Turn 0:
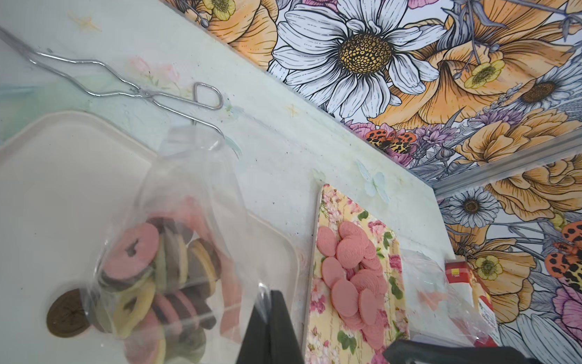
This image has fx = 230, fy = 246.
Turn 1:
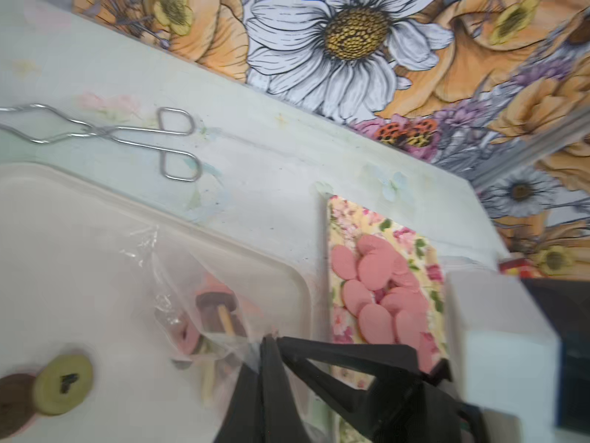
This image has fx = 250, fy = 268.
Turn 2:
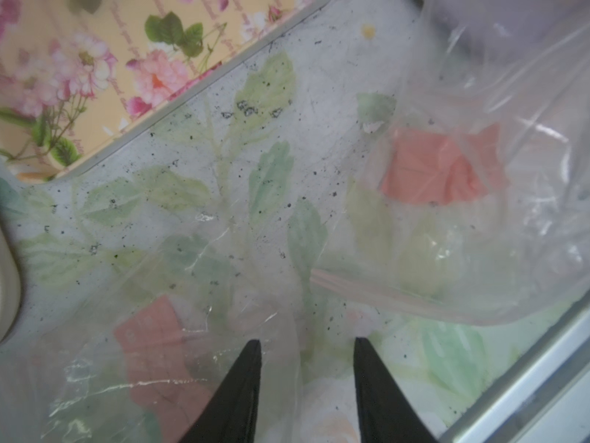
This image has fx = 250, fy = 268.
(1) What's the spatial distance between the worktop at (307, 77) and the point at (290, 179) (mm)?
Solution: approx 56 millimeters
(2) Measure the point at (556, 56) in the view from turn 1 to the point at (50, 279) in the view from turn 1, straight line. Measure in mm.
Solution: About 814 millimeters.
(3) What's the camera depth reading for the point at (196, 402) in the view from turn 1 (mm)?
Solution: Maybe 186 millimeters.
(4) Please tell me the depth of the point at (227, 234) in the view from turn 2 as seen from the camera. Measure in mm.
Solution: Maybe 141 millimeters.
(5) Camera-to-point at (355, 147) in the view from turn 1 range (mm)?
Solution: 500 millimeters.
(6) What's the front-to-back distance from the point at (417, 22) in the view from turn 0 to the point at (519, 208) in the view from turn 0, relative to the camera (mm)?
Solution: That's about 280 millimeters.
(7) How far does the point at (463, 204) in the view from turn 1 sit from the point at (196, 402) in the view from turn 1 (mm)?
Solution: Roughly 676 millimeters in a straight line.
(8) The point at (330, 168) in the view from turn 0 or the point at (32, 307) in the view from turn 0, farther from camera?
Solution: The point at (330, 168) in the view from turn 0, I'd say.
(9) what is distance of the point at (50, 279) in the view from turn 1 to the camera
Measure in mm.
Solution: Roughly 166 millimeters.
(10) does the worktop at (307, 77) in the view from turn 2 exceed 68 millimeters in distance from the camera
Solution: Yes
